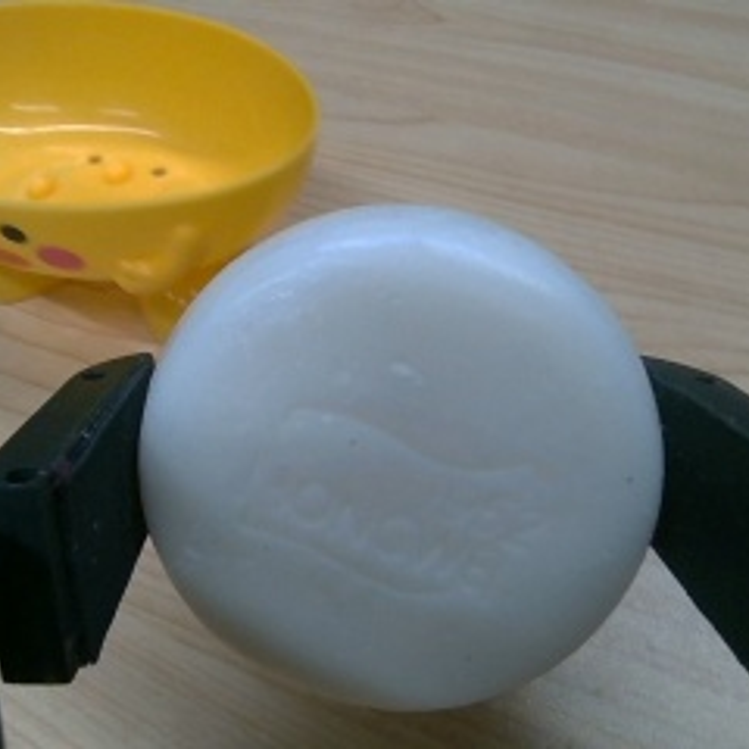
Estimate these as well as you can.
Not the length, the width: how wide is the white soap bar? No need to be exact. 61 mm
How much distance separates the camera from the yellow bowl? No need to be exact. 190 mm
